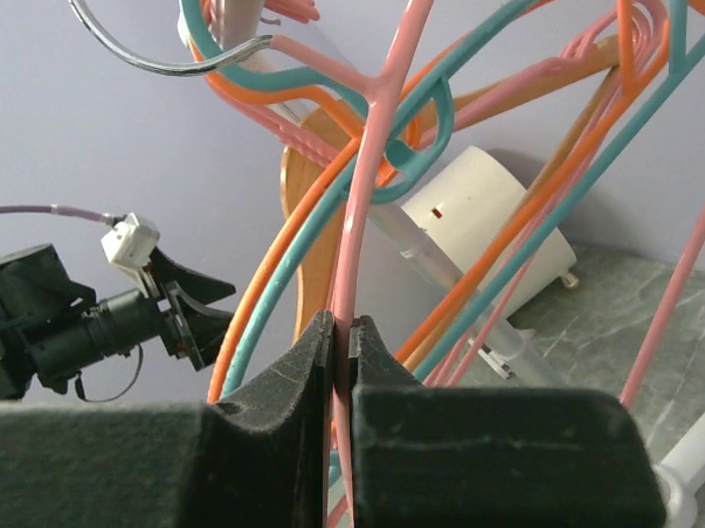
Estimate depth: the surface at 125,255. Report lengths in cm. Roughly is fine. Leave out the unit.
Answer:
42
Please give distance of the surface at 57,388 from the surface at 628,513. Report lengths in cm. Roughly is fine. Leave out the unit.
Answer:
53
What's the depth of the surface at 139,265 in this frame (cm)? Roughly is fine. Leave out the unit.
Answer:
44
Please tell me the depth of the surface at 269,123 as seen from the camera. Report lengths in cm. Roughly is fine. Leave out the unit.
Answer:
22
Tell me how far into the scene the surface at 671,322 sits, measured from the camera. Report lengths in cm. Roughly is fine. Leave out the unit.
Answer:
54
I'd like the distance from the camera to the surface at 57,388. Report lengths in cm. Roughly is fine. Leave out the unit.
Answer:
45
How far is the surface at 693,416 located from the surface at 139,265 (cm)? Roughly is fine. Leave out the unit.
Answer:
57
